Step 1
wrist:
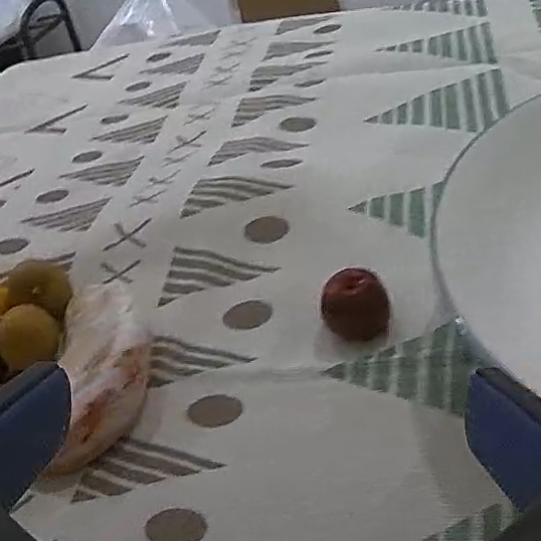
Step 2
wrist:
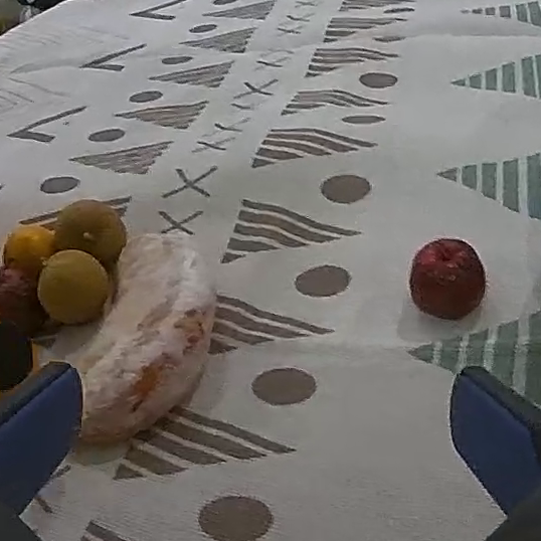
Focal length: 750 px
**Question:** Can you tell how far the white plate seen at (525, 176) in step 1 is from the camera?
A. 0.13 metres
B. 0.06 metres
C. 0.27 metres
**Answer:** C

